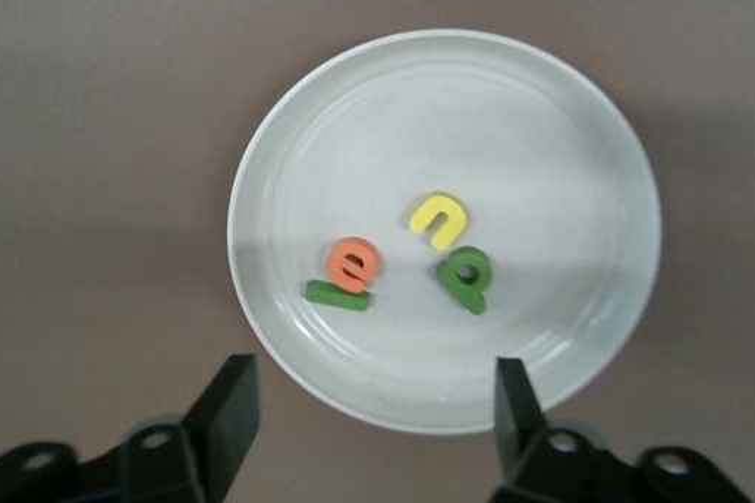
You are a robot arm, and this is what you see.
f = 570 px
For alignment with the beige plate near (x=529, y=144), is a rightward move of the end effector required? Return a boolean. true
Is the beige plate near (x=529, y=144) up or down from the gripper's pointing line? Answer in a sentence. In the end effector's frame, the vertical direction toward the beige plate near (x=529, y=144) is up.
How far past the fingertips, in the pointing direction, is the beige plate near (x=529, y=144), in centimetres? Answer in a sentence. Measured along the approach axis, the fingertips are short of the beige plate near (x=529, y=144) by 11.0 centimetres.
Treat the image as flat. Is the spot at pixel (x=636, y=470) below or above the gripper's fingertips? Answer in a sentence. The spot at pixel (x=636, y=470) appears below the gripper's fingertips in the image.
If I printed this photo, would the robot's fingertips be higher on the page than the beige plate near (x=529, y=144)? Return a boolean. False.
